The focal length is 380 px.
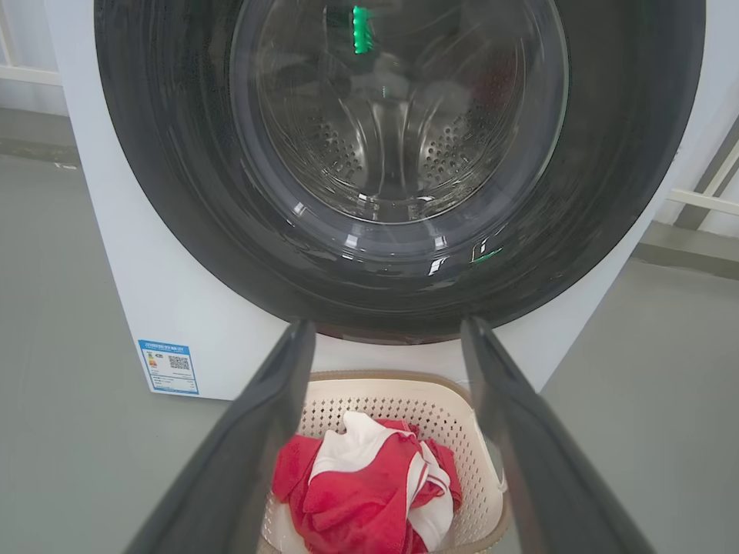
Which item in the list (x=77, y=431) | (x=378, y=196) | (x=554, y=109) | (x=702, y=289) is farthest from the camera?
(x=702, y=289)

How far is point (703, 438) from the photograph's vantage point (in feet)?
2.15

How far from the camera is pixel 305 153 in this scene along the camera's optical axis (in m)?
0.39

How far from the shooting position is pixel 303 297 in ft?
1.35

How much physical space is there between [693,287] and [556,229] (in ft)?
3.61

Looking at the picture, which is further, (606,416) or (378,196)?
(606,416)

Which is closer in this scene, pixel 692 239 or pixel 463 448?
pixel 463 448

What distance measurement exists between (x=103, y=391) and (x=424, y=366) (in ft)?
1.61

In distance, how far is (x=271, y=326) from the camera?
0.49 m

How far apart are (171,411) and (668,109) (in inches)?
27.44

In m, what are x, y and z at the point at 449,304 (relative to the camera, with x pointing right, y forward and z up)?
(0.088, 0.410, -0.031)

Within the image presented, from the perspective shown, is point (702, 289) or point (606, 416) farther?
point (702, 289)

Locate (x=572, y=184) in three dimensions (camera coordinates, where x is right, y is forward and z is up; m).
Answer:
(0.183, 0.330, 0.084)

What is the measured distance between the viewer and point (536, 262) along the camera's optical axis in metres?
0.38

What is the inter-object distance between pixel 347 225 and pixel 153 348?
32.5 cm

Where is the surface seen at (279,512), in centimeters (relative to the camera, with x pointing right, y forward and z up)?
(-10.6, 45.7, -28.1)

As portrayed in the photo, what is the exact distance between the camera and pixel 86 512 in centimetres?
45.7

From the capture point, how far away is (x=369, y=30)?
1.054 feet

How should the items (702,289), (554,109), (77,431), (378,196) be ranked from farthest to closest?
(702,289) > (77,431) > (378,196) > (554,109)

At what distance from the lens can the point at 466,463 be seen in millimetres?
499

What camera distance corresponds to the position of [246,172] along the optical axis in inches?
14.58

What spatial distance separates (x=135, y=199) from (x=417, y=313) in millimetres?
318

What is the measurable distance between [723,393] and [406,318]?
81.3cm
